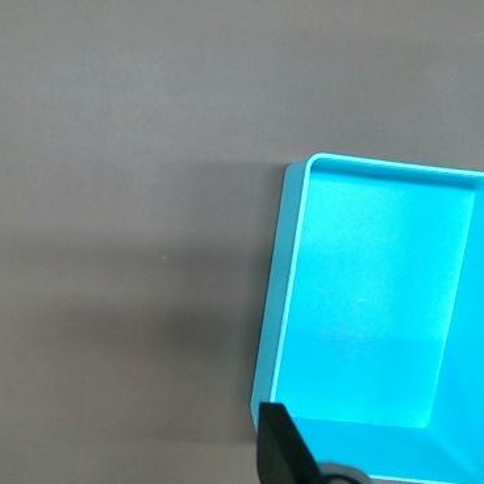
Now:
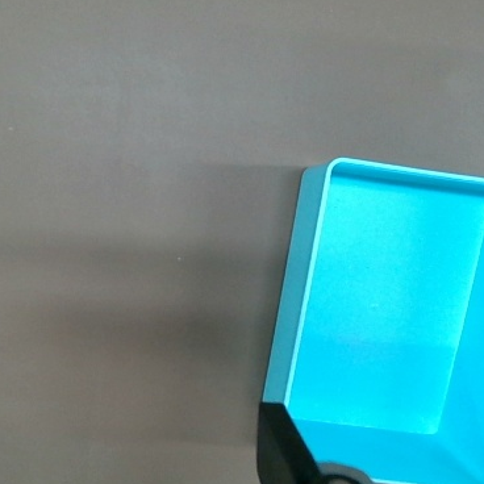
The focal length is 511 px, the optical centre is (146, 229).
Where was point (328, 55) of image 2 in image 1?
[308, 51]
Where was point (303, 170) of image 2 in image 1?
[286, 166]
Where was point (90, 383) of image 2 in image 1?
[78, 385]
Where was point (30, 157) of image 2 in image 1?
[13, 160]
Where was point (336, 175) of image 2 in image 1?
[316, 171]
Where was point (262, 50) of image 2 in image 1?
[242, 48]
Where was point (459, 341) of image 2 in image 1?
[448, 334]
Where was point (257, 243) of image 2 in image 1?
[242, 241]
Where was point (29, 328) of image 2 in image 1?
[16, 331]
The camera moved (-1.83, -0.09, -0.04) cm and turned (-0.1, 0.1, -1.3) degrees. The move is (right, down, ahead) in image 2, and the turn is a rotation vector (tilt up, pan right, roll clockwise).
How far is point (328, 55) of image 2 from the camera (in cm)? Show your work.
In image 1: (308, 51)
Lens distortion: small
Corrected for the turn = (308, 51) rotated by (0.1, -0.1, 1.3) degrees = (311, 54)
Disparity in x = 311 - 328 = -17 px
Pixels from centre = 311 - 146 = 165 px
Depth = (focal length × move right - pixels from centre × move ahead) / disparity = (511 × (-1.83) - 165 × (-0.04)) / (-17) = (-935.13 - (-6.6)) / (-17) = -928.53 / (-17) = 54.6 cm
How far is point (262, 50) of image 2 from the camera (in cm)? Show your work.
In image 1: (242, 48)
Lens distortion: small
Corrected for the turn = (242, 48) rotated by (0.1, -0.1, 1.3) degrees = (245, 49)
Disparity in x = 245 - 262 = -17 px
Pixels from centre = 245 - 146 = 99 px
Depth = (focal length × move right - pixels from centre × move ahead) / disparity = (511 × (-1.83) - 99 × (-0.04)) / (-17) = (-935.13 - (-3.96)) / (-17) = -931.17 / (-17) = 54.8 cm
